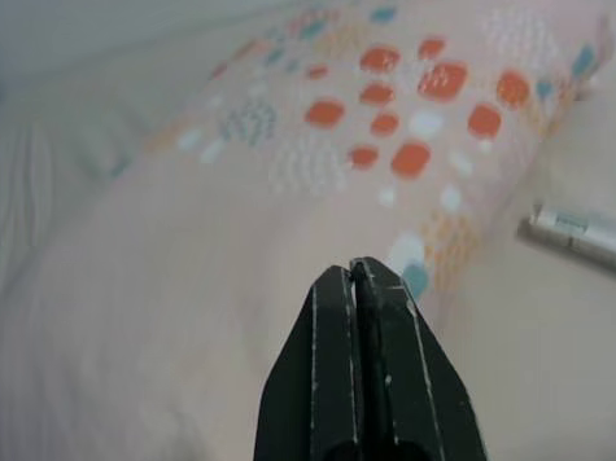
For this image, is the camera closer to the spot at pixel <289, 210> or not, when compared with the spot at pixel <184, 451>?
no
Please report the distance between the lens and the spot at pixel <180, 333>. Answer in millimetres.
315 mm
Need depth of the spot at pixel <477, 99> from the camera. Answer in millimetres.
406 mm
